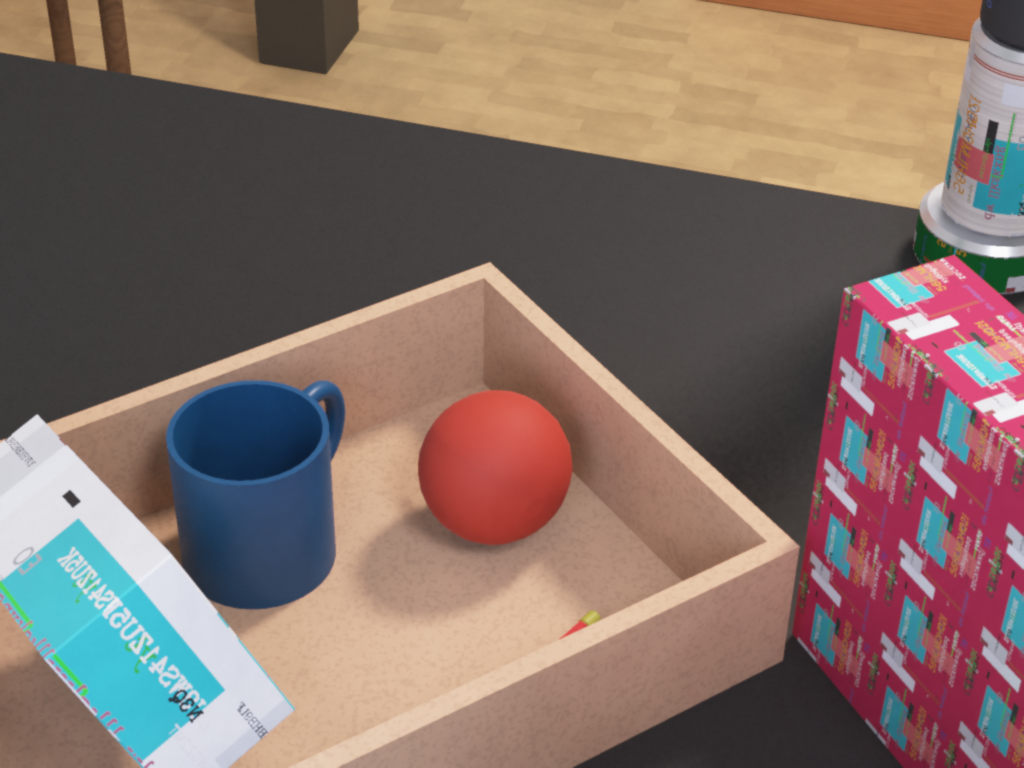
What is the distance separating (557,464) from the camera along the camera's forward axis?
95.0 centimetres

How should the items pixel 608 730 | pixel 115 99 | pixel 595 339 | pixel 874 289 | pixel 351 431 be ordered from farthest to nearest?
pixel 115 99
pixel 595 339
pixel 351 431
pixel 608 730
pixel 874 289

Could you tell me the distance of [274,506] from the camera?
0.908 m

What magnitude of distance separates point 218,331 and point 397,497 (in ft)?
0.591

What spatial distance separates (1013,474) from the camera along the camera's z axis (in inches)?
29.12

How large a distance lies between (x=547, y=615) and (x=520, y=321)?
0.163 metres

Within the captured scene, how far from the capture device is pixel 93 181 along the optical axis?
1242 mm

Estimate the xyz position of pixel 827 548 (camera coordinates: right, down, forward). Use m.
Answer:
(0.143, 0.075, 0.888)

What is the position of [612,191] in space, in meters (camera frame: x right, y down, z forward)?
(0.064, -0.122, 1.242)

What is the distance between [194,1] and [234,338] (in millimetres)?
1930

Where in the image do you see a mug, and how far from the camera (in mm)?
(259, 519), 910 mm

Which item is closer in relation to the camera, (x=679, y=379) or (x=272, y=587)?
(x=272, y=587)

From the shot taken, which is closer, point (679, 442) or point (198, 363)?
point (679, 442)

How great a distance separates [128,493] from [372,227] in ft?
0.957

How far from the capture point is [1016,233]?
113.8cm

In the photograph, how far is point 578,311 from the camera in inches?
44.99

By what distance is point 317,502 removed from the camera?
928 millimetres

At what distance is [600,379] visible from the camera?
3.196 ft
